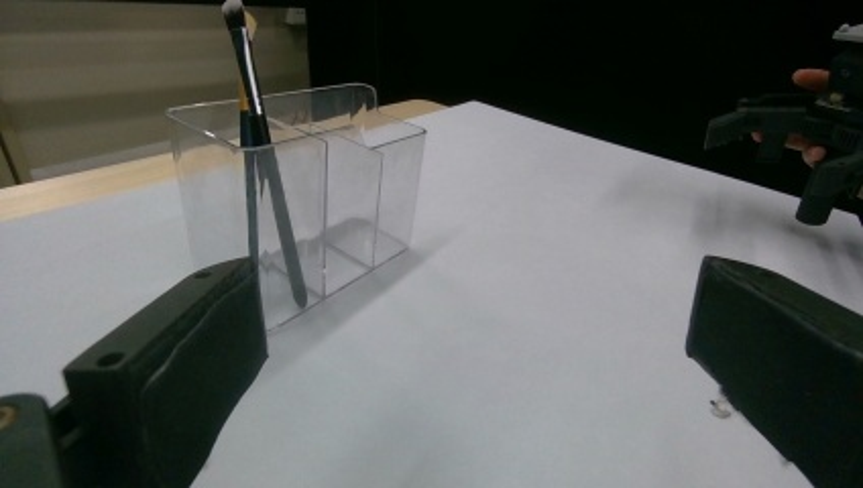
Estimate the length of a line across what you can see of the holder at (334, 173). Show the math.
True span: about 13.0 cm
Opposite edges: (186, 223), (416, 192)
Apparent span = sqrt((416 - 186)^2 + (223 - 192)^2) = 232 px
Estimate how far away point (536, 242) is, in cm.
34.5
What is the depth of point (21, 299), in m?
0.221
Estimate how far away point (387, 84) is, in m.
1.552
